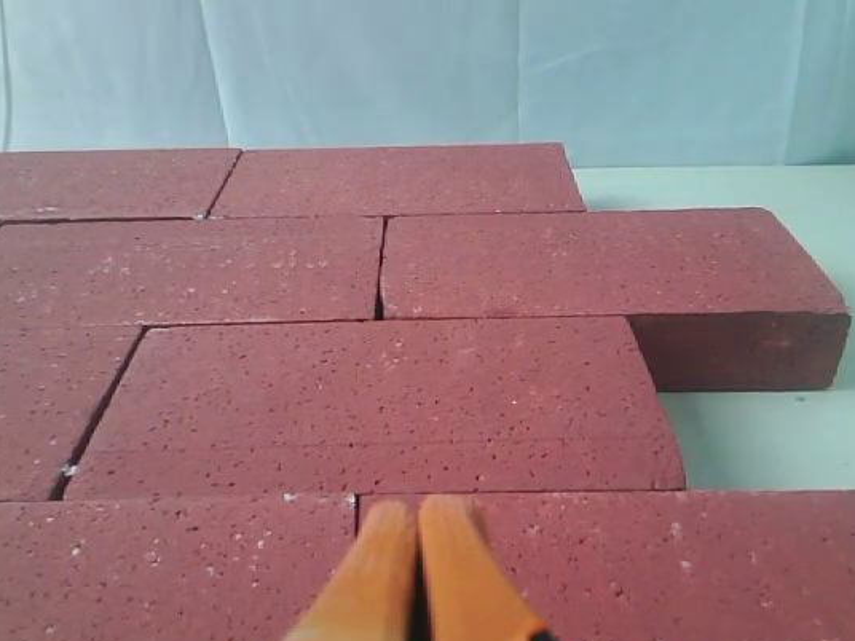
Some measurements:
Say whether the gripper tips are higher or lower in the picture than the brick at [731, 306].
In the picture, the gripper tips appear lower than the brick at [731, 306].

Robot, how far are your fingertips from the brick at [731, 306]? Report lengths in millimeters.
From the fingertips, the distance to the brick at [731, 306] comes to 320 mm.

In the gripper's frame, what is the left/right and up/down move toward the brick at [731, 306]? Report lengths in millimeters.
The sideways and vertical offset from the gripper's axis to the brick at [731, 306] is 157 mm to the right and 45 mm down.

